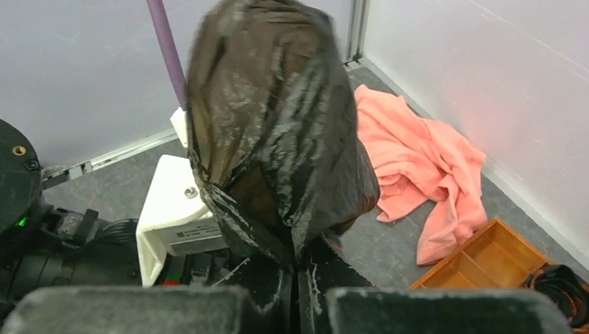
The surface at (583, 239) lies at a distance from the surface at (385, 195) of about 311 mm.
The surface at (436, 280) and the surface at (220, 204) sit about 529 mm from each other.
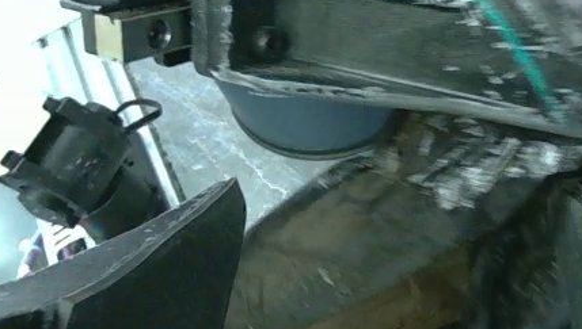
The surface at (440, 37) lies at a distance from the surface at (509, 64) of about 15 mm.
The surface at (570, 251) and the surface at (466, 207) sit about 29 mm from each other.
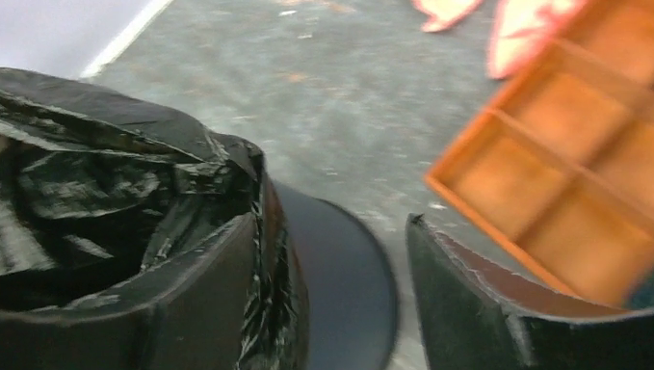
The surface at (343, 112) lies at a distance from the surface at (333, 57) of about 74 mm.
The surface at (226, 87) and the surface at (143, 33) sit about 197 mm from each other.
